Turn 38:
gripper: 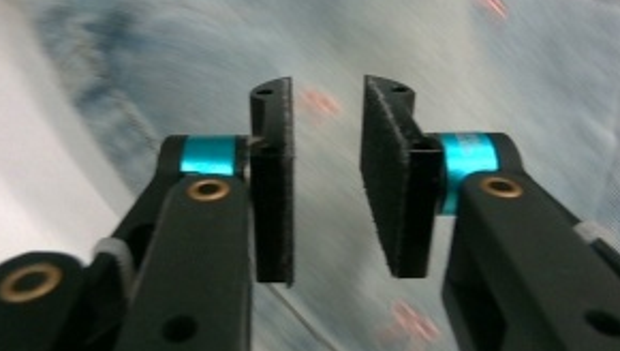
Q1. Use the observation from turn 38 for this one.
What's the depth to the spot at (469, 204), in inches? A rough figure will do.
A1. 3 inches

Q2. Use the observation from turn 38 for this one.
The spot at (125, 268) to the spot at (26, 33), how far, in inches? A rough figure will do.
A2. 9 inches

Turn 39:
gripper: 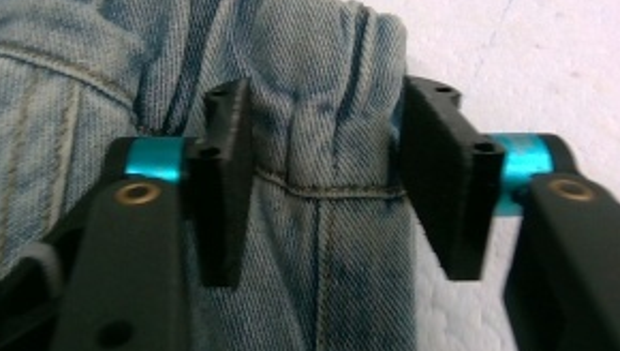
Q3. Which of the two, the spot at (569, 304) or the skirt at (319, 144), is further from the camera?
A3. the skirt at (319, 144)

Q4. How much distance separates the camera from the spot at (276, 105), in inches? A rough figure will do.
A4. 4 inches

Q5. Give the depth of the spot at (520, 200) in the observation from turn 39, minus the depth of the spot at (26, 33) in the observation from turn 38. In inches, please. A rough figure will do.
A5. -6 inches

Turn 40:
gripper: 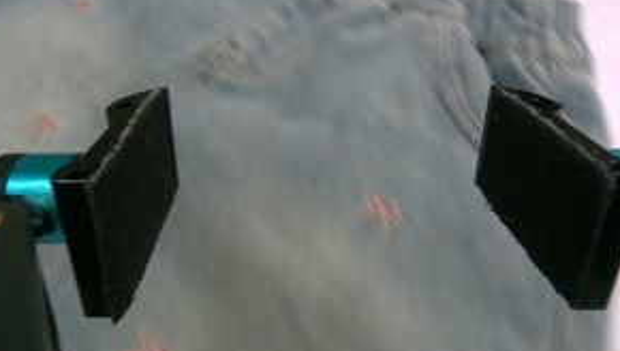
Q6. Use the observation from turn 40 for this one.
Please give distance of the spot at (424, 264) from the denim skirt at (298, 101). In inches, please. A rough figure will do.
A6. 3 inches

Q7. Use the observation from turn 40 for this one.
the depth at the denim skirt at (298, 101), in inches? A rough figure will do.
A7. 8 inches

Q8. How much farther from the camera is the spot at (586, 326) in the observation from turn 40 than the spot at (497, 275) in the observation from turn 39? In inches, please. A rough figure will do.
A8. 2 inches

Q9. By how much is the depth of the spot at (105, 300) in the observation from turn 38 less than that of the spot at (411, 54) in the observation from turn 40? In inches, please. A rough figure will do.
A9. 6 inches

